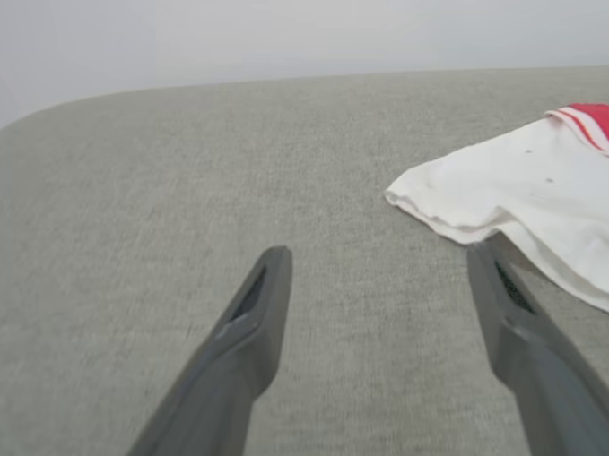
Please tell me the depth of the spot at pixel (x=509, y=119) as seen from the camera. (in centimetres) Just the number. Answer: 27.2
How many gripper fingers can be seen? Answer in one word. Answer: Two
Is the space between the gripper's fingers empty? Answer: Yes, there is nothing held between the gripper's fingers.
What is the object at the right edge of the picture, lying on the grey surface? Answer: It is a white piece of cloth with some red on it.
